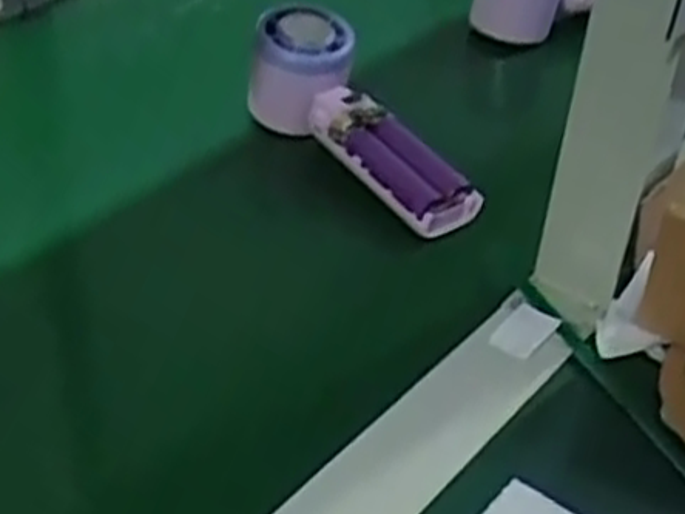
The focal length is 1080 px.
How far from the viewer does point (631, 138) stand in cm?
58.0

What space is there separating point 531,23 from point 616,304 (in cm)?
29.9

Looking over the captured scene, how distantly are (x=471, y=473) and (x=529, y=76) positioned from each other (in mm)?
390

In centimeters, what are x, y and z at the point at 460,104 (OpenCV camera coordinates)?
(9.1, -11.8, 83.4)

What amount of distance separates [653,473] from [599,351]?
0.076 m

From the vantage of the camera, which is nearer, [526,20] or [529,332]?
[529,332]

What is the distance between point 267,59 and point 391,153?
8.7 cm

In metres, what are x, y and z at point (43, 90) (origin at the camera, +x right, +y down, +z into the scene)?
(-0.208, -0.116, 0.753)

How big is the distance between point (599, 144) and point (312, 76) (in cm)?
15.9

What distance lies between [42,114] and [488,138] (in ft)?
1.103

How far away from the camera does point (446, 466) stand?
43.9 centimetres

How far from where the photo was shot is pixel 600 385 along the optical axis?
0.459 meters

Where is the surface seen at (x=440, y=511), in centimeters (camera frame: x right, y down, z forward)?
(3.7, 9.6, 40.4)

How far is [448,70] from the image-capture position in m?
0.798

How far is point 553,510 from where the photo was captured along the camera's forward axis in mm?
393

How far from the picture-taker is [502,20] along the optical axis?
729 millimetres

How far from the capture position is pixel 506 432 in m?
0.439

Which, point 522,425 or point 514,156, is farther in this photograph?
point 514,156

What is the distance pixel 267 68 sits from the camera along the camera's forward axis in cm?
58.1

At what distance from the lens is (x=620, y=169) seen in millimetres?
613

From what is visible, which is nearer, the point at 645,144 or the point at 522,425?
the point at 522,425

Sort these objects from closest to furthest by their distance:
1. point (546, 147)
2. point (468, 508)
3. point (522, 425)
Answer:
point (468, 508)
point (522, 425)
point (546, 147)

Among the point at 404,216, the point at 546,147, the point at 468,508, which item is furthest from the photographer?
the point at 546,147
